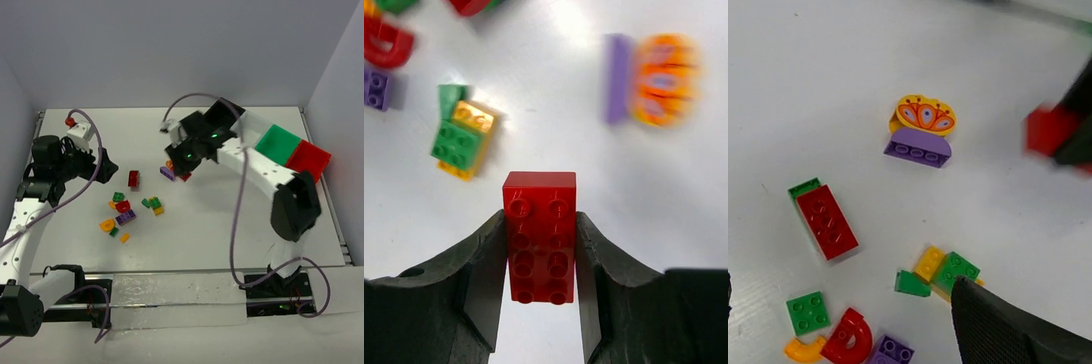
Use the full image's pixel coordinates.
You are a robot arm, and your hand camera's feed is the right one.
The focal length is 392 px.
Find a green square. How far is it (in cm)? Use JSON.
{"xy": [808, 313], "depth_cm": 34.2}
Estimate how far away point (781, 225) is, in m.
0.374
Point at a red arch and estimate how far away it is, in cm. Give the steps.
Pixel: (849, 339)
Edges: (833, 330), (870, 352)
Apparent size = √((870 - 833)² + (352 - 330)²) = 43 px
Actual size ≈ 4.0 cm
Distance = focal length × actual size / apparent size = 392 × 4.0 / 43 = 36.5 cm
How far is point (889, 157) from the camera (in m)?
0.411
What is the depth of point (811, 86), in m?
0.414
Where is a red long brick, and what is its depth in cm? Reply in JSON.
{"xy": [828, 221], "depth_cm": 35.4}
